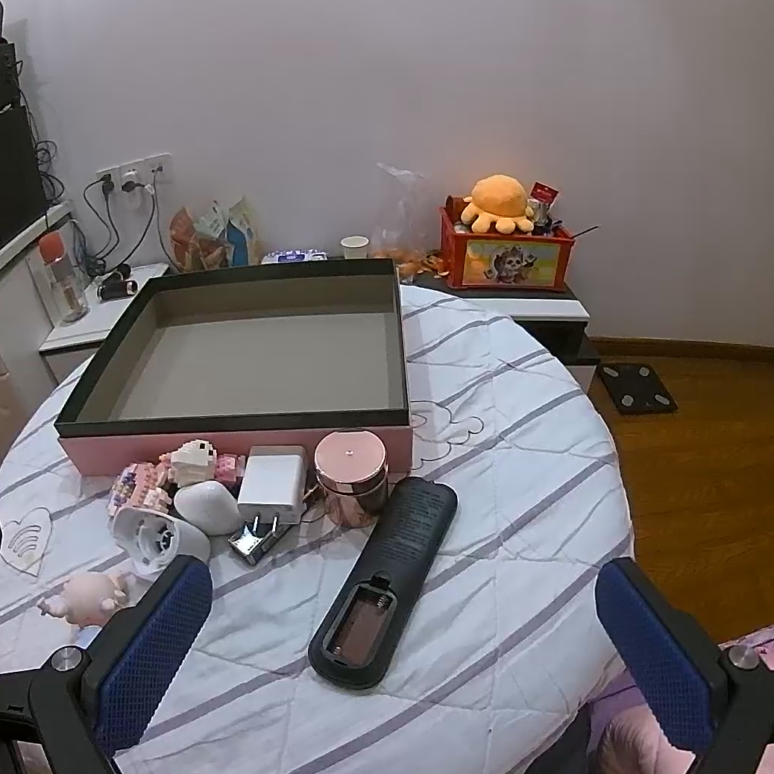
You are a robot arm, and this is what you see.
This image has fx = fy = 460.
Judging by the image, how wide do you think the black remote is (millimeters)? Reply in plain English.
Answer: Approximately 41 millimeters.
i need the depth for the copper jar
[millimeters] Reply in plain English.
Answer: Close to 259 millimeters.
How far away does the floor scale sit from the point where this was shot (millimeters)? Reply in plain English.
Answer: About 1415 millimeters.
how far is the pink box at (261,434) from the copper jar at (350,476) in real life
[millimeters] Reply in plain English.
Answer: ~72 millimeters
